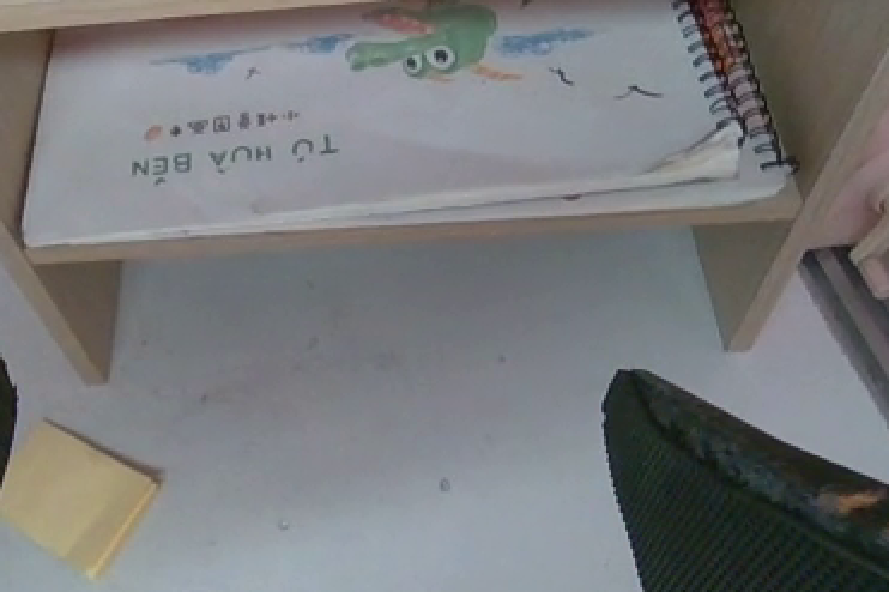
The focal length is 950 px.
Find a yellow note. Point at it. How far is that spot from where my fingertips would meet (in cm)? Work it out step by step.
Where the fingertips would meet: at (308, 384), depth: about 14.9 cm
Yellow note: at (73, 497), depth: about 45.4 cm
Forward = object depth - fingertip depth = 45.4 - 14.9 = 30.5 cm
Right of the fingertips: about -11.6 cm
Down from the fingertips: about 9.0 cm
Straight-line distance = sqrt(forward^2 + right^2 + down^2) = sqrt(30.5^2 + (-11.6)^2 + 9.0^2) = 33.8 cm
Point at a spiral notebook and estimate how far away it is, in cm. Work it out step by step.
Pixel: (516, 106)
Edge pixels: (37, 135), (755, 90)
Span in pixels = sqrt((755 - 37)^2 + (135 - 90)^2) = 719 px
True span: about 29.7 cm
Distance from the camera = focal length * true span / span in pixels = 950 * 29.7 / 719 = 39.2 cm
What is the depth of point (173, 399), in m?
0.482
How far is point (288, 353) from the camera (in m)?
0.490
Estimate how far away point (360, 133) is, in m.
0.383
